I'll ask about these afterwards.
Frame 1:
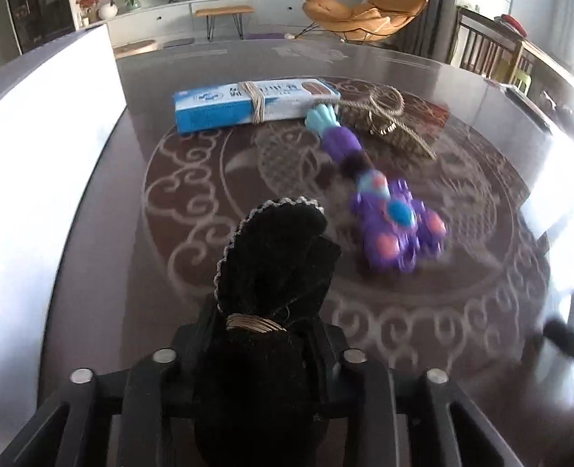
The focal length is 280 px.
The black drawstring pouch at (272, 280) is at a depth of 10.3 cm.
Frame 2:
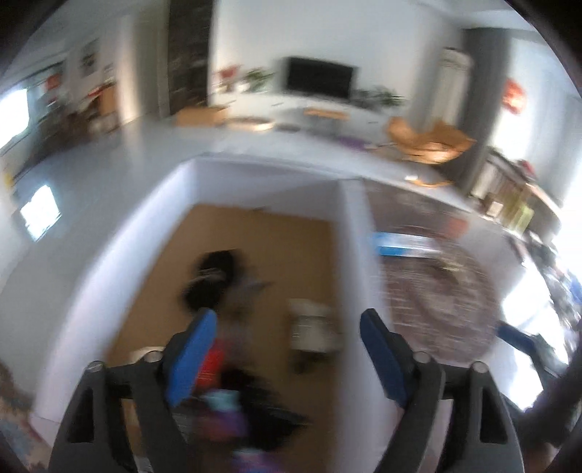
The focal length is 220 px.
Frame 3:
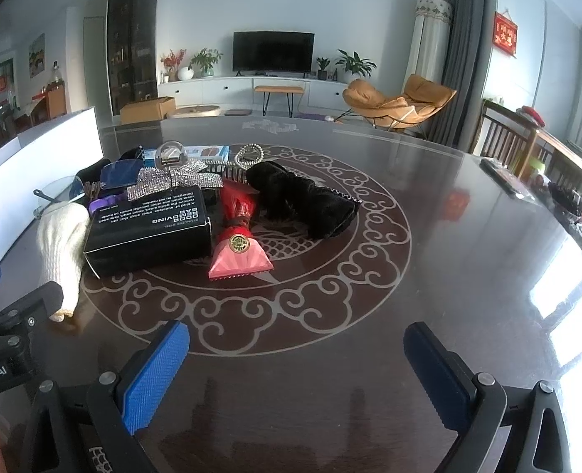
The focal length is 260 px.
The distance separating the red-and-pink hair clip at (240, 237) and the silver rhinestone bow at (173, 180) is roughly 8.2 cm.
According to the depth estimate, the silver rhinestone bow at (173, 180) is 19.3 cm from the camera.
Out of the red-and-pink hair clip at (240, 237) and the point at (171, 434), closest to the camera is the point at (171, 434).
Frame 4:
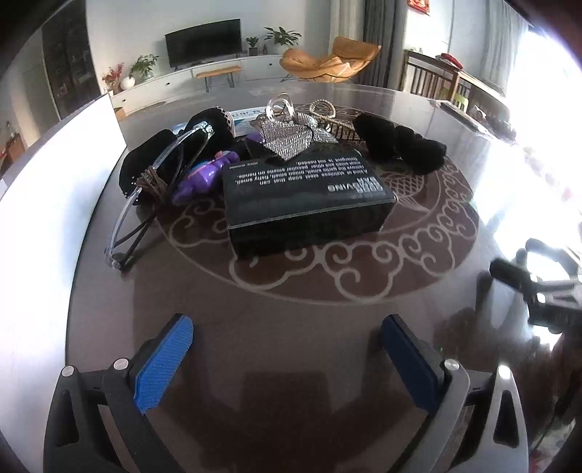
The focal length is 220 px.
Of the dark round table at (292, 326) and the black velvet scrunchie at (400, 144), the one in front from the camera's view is the dark round table.
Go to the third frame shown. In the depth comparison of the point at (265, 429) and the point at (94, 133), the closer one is the point at (265, 429).
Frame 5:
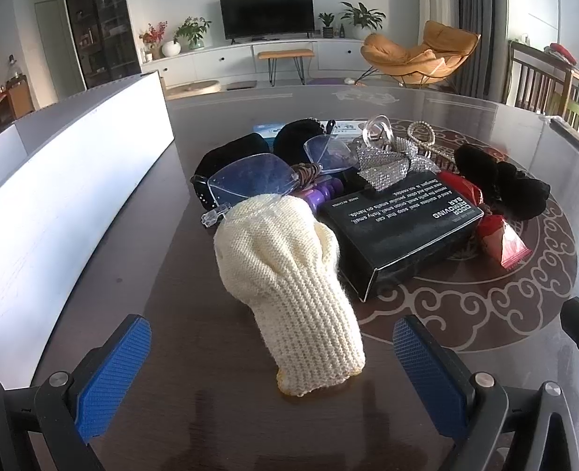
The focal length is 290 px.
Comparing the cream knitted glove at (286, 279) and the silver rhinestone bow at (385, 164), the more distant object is the silver rhinestone bow.
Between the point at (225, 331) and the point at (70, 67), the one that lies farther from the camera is the point at (70, 67).
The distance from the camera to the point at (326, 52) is 230.9 cm.
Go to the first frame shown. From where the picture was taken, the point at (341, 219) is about 17.4 cm away.
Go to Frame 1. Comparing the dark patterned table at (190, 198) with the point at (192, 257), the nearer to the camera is the point at (192, 257).
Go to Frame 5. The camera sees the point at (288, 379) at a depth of 11.6 cm.
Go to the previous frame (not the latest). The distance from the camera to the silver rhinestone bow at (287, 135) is 16.1 cm.
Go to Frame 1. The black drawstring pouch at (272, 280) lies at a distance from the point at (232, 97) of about 17.3 cm.
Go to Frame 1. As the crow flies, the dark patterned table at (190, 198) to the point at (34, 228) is 10.2 cm.
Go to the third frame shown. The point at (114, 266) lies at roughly 15.9 cm from the camera.
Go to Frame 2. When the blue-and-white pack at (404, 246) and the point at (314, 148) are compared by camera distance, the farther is the point at (314, 148).
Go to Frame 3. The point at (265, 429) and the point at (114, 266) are 15.3 cm apart.
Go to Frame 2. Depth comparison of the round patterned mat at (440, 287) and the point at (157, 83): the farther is the point at (157, 83).
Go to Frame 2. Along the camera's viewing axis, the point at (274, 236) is 38.2 cm out.
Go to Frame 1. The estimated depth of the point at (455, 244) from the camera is 17.0 cm.
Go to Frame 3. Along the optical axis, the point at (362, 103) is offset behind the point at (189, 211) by 153.9 cm.
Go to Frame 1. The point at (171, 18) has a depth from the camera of 185.7 cm.
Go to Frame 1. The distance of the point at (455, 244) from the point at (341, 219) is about 8.5 cm.
